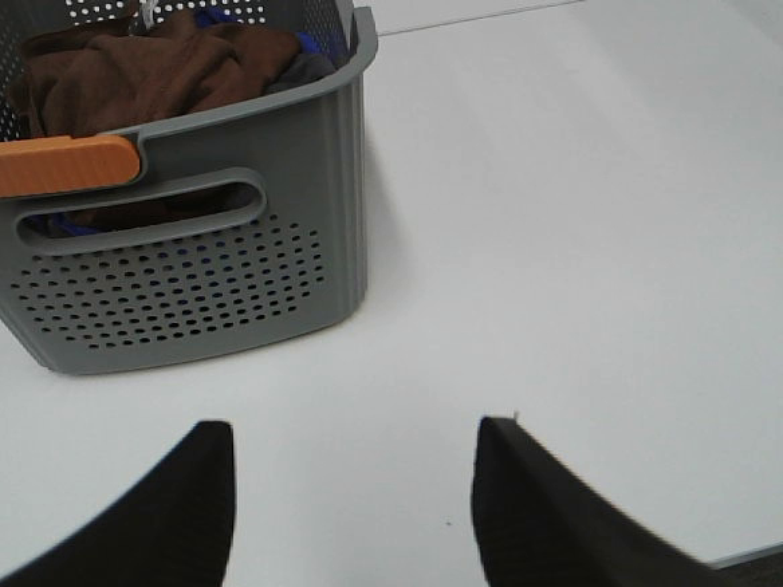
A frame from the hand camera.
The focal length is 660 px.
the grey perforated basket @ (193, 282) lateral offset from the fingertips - left by 3.4 inches
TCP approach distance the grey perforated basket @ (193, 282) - 10.1 inches
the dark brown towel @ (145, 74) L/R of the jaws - left
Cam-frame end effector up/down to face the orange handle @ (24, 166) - up
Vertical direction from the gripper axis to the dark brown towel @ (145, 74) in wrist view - up
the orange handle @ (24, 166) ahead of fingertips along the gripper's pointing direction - 7.6 inches
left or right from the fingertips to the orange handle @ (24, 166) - left
